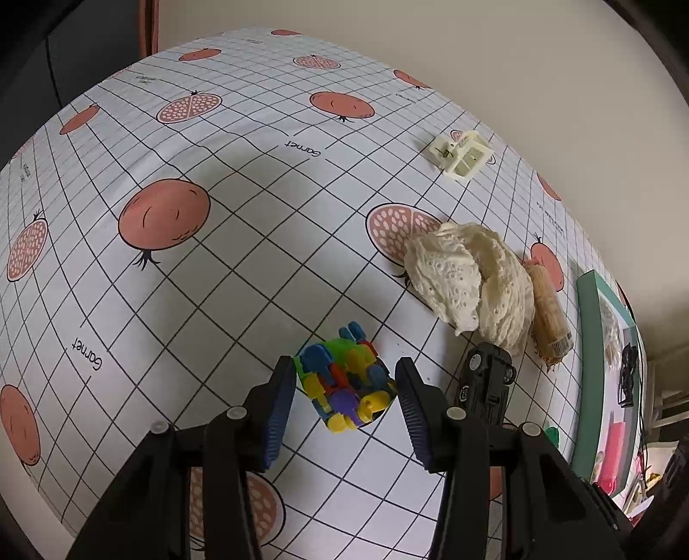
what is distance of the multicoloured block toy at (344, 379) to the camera 10.2 centimeters
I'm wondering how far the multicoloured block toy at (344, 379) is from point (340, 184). 14.0 centimeters
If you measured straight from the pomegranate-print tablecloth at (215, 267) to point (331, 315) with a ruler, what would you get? 7.2 centimeters
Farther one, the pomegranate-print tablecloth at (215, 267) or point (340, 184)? point (340, 184)
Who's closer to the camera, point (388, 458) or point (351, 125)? point (388, 458)
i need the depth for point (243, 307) 13.4 centimeters
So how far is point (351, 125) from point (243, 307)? 19.8 centimeters
